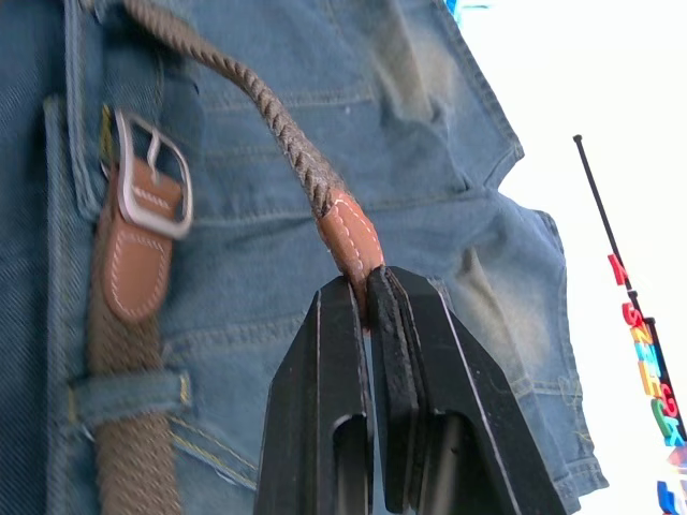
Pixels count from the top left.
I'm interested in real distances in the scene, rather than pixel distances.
> Give an estimate of the distance between the spot at (443, 234) and the spot at (120, 394).
~22.3 cm.
> Who's farther from the camera here, the spot at (77, 348) or the spot at (179, 237)?
The spot at (179, 237).
> need distance the spot at (218, 173) to the spot at (593, 121)
~56.3 cm.
> Find the depth of the spot at (575, 300).
~43.7 cm.
> Camera distance of the spot at (120, 394)?
~14.2 cm.
> Kindly provide the distance between the spot at (77, 348) and the spot at (179, 237).
~5.5 cm.
> Find out if the spot at (443, 234) is farther than 20 cm from the camera
Return a boolean.
True
